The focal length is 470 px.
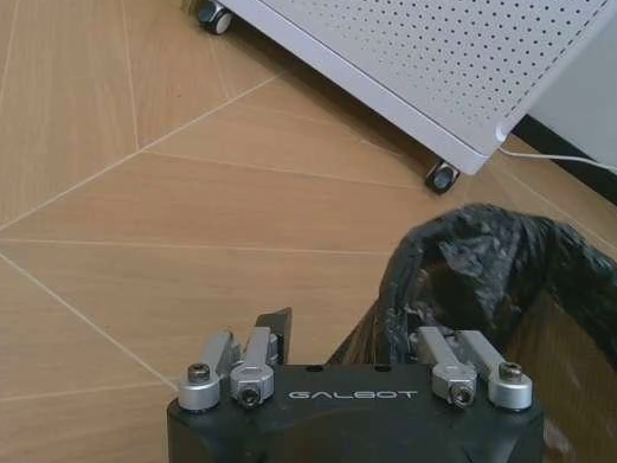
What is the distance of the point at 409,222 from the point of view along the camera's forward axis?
702mm

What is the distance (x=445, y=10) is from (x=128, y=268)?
54.2 cm

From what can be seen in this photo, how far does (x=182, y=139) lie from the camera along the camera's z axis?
0.60 m

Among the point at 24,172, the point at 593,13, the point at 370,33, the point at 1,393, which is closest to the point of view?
the point at 1,393

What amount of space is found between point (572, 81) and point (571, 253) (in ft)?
3.14

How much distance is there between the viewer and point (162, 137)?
0.58 m

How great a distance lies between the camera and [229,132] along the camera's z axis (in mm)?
652

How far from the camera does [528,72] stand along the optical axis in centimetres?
64.0

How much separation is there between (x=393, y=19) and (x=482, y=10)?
0.412 ft

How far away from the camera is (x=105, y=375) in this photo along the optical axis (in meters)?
0.37

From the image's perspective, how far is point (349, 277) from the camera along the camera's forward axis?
0.57 m

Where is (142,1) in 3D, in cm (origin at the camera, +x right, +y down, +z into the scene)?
(-28.2, -39.1, 78.1)

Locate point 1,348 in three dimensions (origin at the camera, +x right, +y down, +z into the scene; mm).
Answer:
(-228, 87, 351)

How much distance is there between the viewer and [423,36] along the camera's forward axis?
2.211ft

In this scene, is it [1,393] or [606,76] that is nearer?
[1,393]

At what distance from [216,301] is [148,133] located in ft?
0.81

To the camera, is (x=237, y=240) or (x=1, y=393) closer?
(x=1, y=393)

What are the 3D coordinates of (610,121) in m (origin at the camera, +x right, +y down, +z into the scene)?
(0.699, -0.255, 1.056)

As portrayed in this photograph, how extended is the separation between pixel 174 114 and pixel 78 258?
0.27 metres

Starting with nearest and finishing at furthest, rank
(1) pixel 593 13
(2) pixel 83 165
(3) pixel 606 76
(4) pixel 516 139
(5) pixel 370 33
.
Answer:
(2) pixel 83 165 < (1) pixel 593 13 < (5) pixel 370 33 < (3) pixel 606 76 < (4) pixel 516 139

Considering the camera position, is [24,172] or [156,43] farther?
[156,43]

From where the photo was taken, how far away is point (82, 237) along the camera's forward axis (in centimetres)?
44.1

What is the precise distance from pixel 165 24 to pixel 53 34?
196 millimetres
